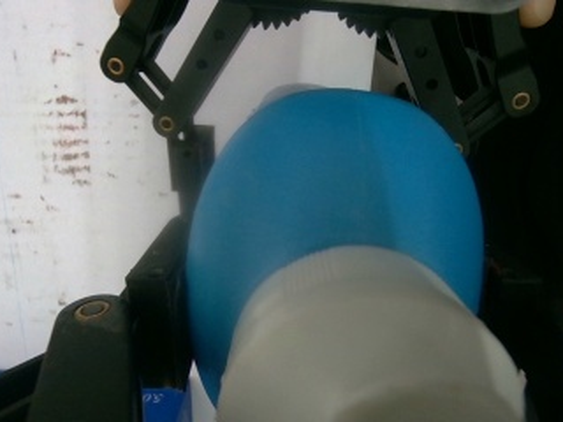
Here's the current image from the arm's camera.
Input: Estimate the true distance between the point at (36,350) and the white cap at (361,343). (Unit: meters)
Output: Approx. 0.415 metres
Input: Based on this photo, what's the distance between the point at (312,331) and the point at (321,74), in meters?
Output: Approx. 0.301 metres
Input: Which lies at a shorter distance from the camera: the white cap at (361,343) or the point at (382,204)?
Output: The white cap at (361,343)
Input: how far away is the point at (36,350) from the camera in this shot
(Unit: meters)
Output: Approx. 0.360 metres
Input: What is the depth value of the point at (310,234), in meters?
Output: Approx. 0.070 metres
